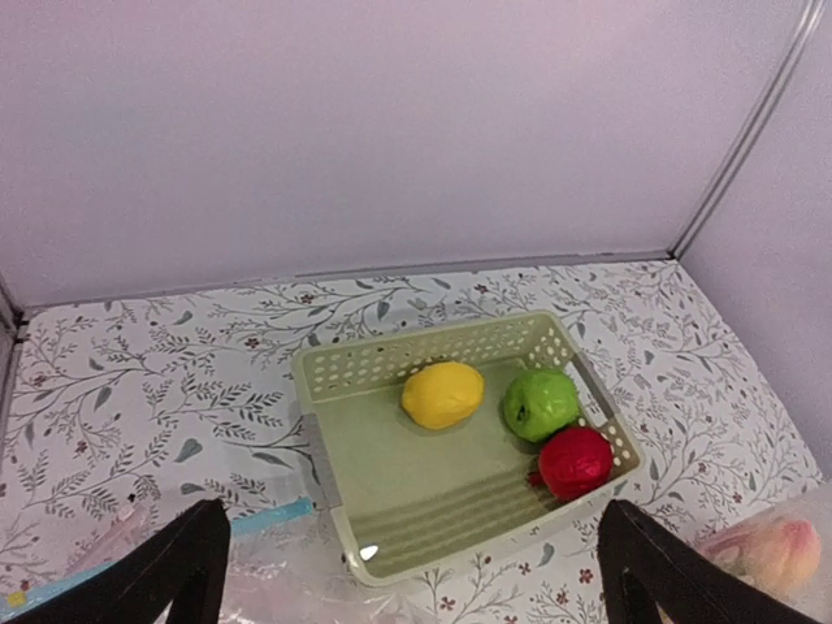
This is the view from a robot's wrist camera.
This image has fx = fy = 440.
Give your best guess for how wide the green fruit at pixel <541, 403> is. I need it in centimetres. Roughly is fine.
8 cm.
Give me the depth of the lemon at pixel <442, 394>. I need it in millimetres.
412 mm.
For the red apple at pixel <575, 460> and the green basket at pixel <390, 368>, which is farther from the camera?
The green basket.
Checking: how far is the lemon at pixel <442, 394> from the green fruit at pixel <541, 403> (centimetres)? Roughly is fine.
10 cm.
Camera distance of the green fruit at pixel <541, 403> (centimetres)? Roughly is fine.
42 cm.
